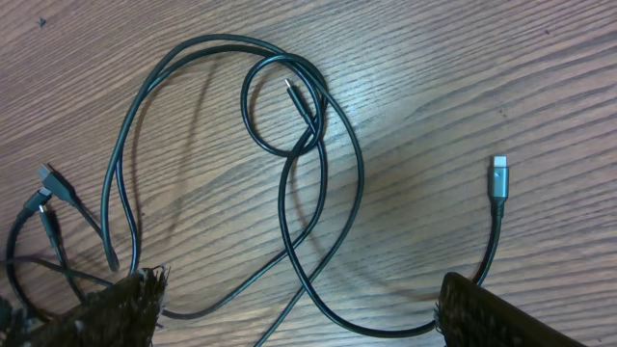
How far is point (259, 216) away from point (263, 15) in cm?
15.6

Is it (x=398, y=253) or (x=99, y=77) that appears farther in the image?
(x=99, y=77)

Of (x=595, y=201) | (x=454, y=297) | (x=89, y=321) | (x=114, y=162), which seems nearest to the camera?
(x=89, y=321)

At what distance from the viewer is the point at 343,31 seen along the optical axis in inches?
8.93

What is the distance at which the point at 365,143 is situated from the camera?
0.760 ft

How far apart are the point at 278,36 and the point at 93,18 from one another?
0.544ft

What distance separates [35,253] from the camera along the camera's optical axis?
303 millimetres

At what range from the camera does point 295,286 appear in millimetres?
253

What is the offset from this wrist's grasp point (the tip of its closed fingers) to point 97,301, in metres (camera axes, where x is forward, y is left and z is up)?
(-0.026, 0.046, 0.006)

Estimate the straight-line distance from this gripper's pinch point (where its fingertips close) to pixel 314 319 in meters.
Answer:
0.179

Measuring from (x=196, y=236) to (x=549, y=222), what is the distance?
0.877 feet

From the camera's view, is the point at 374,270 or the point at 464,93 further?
the point at 374,270

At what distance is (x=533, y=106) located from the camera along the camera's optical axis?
0.208m

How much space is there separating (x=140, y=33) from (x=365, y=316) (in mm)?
295

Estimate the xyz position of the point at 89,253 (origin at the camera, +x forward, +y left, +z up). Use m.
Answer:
(0.290, 0.203, -0.077)

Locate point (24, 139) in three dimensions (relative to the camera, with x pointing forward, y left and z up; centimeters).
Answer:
(29.2, 26.5, 3.1)

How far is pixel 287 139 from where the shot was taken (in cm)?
24.3

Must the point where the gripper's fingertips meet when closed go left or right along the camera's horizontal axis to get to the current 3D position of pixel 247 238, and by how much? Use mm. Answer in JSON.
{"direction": "left", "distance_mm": 48}

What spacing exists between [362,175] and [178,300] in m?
0.195

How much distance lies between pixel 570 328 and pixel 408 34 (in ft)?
0.770

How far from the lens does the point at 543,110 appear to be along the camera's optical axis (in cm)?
20.7

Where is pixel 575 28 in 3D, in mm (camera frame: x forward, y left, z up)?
(199, -173, 92)

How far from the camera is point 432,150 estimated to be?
223 millimetres

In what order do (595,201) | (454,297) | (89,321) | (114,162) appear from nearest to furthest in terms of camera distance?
(89,321), (454,297), (595,201), (114,162)

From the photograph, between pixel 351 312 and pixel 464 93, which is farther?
pixel 351 312

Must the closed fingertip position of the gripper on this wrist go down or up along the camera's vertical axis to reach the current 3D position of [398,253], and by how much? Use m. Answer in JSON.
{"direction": "down", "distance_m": 0.027}

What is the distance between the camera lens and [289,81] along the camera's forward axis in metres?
0.236
